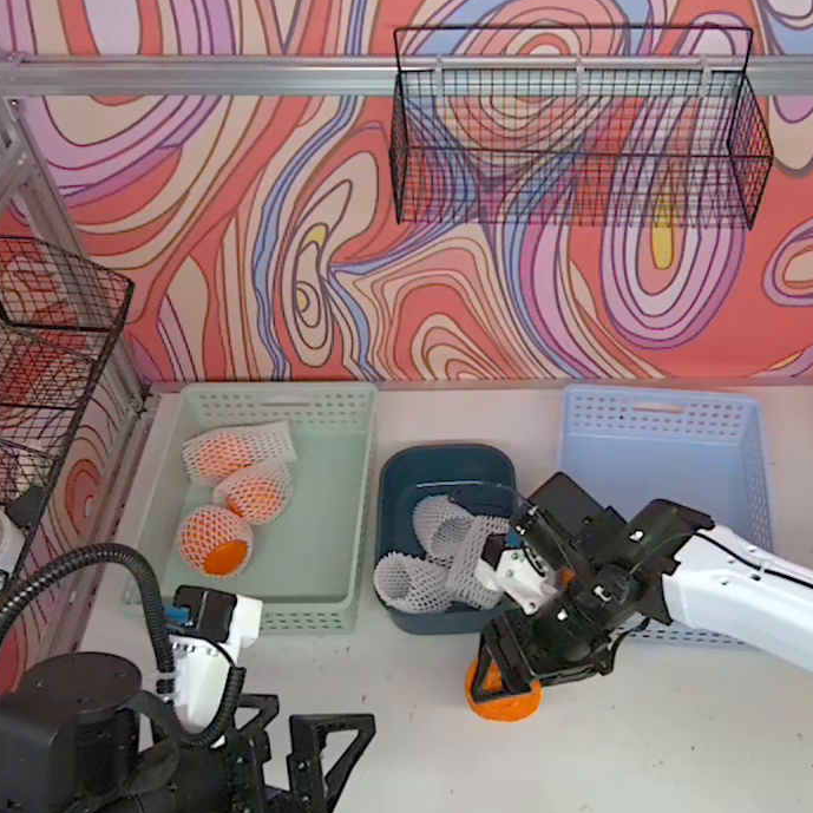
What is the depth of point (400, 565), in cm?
90.8
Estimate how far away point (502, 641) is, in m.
0.745
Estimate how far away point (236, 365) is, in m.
1.234
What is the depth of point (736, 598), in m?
0.565
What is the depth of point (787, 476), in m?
1.141
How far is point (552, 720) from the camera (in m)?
0.915
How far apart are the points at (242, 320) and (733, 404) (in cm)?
66.4
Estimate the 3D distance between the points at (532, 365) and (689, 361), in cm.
22.6
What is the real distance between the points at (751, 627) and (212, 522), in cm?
65.0
